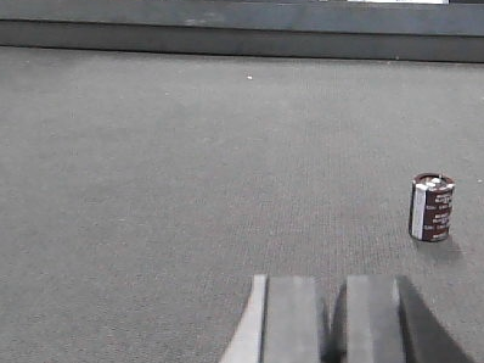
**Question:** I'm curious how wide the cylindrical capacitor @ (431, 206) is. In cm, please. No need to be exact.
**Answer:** Around 3 cm across.

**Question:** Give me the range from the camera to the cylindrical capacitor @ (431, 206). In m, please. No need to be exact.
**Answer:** That's 0.43 m.

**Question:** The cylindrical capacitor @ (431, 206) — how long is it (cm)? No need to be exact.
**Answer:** Roughly 5 cm.

